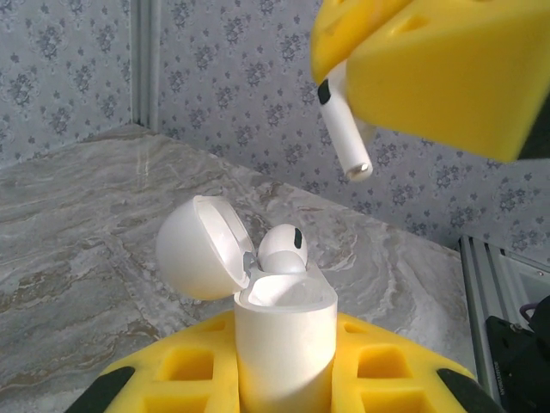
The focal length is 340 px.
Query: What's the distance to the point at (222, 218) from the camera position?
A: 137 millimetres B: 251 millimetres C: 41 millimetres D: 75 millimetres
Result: D
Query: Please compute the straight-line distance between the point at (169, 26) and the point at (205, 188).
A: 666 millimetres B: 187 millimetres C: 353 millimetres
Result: C
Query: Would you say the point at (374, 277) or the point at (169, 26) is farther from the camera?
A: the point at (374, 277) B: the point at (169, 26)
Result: B
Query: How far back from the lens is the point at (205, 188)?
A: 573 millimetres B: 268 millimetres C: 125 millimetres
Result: A
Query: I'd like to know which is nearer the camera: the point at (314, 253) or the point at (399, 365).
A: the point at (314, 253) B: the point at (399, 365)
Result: B
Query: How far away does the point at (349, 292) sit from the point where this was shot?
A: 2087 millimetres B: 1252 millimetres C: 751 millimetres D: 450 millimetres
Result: D
